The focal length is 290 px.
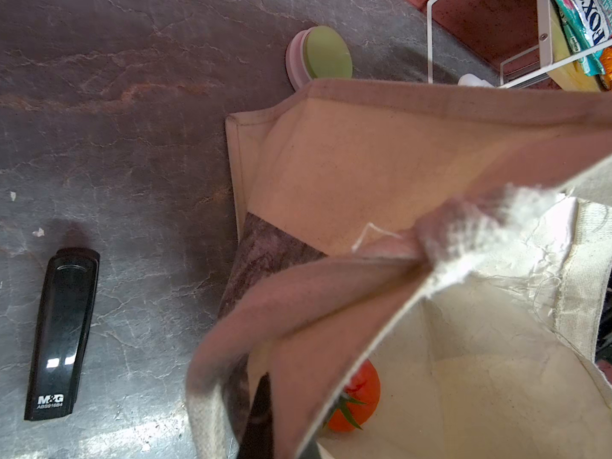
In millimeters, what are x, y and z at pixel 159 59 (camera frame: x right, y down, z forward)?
(-137, -148, 253)

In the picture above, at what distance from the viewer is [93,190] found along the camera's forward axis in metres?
0.216

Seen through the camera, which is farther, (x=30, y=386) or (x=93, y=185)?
(x=93, y=185)

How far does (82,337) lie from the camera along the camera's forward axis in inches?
7.06

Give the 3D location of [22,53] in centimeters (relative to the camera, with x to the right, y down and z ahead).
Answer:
(-21.3, -12.4, 19.3)

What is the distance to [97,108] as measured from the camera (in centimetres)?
22.1

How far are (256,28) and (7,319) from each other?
340mm

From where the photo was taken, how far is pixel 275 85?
0.330 m

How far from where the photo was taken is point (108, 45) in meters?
0.228

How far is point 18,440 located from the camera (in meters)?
0.181

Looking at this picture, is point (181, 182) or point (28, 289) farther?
point (181, 182)

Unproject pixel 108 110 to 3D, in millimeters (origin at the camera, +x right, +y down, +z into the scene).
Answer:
(-167, -94, 225)

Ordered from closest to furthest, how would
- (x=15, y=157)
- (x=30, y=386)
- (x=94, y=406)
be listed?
1. (x=30, y=386)
2. (x=15, y=157)
3. (x=94, y=406)

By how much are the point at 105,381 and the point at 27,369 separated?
0.170 feet

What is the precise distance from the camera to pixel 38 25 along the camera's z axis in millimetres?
200

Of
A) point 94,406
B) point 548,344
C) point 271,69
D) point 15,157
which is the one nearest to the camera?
point 15,157

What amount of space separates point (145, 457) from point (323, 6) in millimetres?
505

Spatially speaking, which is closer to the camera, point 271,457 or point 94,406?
point 271,457

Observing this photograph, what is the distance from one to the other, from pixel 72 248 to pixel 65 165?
0.200ft

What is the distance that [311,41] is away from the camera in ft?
1.070

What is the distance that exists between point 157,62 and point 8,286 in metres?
0.208

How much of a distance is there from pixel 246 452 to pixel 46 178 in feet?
0.792

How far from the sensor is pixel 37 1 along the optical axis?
0.657 feet
